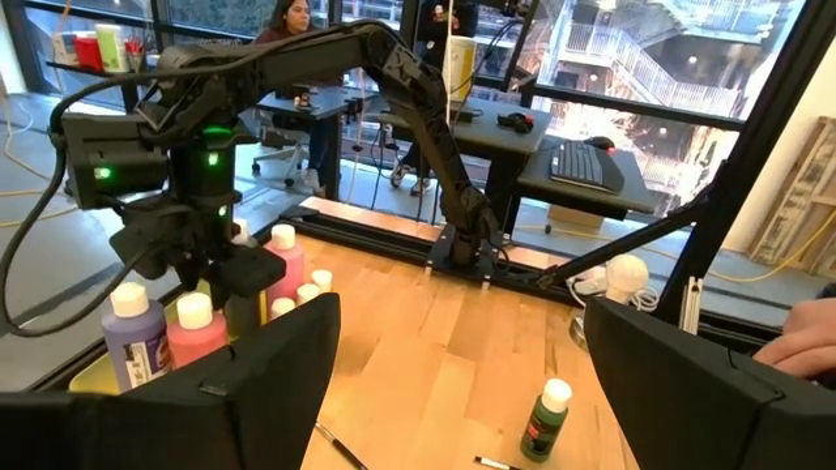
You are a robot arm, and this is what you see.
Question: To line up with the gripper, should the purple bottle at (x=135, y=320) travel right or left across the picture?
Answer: Right.

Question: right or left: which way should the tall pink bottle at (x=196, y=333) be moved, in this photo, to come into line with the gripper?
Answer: Right.

